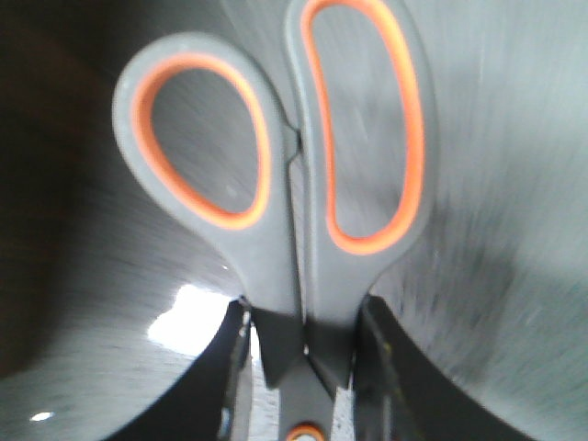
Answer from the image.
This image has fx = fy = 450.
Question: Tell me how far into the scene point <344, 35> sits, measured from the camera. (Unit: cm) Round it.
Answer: 27 cm

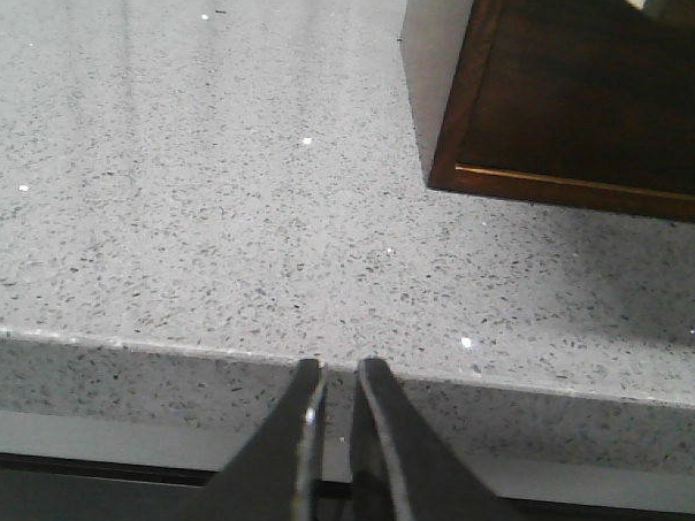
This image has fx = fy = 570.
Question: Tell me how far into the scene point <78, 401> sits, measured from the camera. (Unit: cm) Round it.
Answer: 18 cm

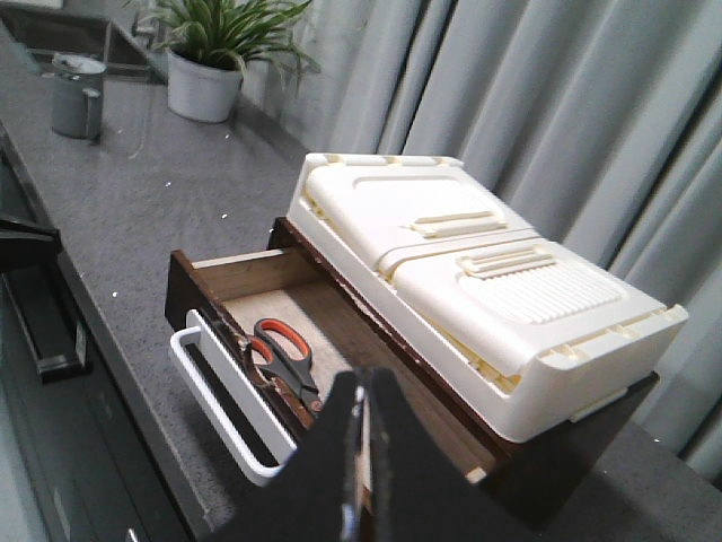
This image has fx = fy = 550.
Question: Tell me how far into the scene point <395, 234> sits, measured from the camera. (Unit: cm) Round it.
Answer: 51 cm

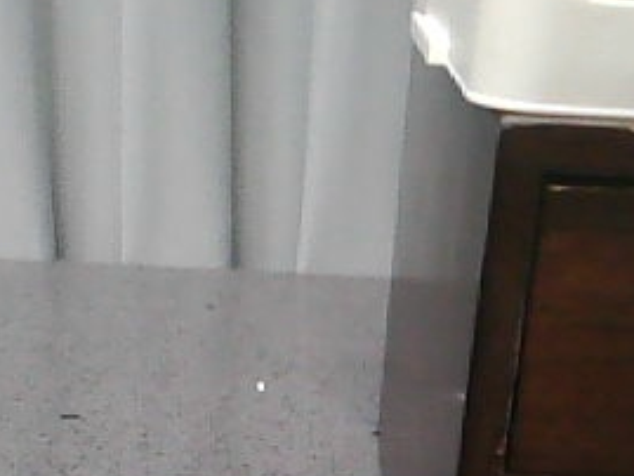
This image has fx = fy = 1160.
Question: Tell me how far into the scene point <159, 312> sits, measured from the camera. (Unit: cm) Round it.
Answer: 73 cm

